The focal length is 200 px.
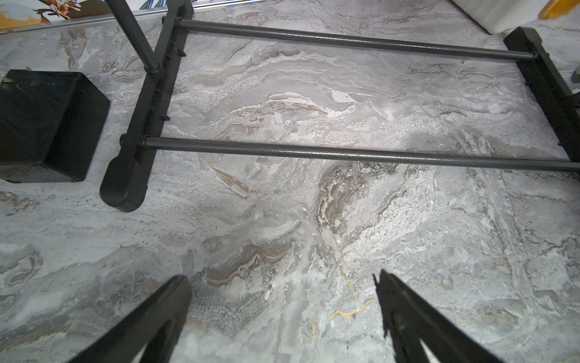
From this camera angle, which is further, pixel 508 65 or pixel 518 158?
pixel 508 65

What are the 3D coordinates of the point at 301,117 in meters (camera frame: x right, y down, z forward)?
(0.021, -0.067, 0.268)

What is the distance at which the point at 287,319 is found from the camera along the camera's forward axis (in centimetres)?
18.2

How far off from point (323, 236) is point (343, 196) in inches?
1.93

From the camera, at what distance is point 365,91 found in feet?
0.964

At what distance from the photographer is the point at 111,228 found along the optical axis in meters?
0.200

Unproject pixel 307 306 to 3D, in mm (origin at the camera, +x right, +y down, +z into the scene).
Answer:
(20, 117, 187)

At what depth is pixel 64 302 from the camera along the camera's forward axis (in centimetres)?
17.6

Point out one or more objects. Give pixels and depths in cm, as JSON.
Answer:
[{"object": "black block", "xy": [47, 126], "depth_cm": 18.7}]

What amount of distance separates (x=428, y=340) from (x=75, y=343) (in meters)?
0.254

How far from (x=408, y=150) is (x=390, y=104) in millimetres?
70

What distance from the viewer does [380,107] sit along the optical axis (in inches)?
11.22

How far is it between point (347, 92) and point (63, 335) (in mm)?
378

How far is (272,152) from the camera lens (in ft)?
0.785

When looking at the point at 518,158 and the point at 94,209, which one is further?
the point at 518,158

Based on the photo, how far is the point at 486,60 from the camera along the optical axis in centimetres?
34.3

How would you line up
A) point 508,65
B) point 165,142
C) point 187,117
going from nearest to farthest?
point 165,142 → point 187,117 → point 508,65

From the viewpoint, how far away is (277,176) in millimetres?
234
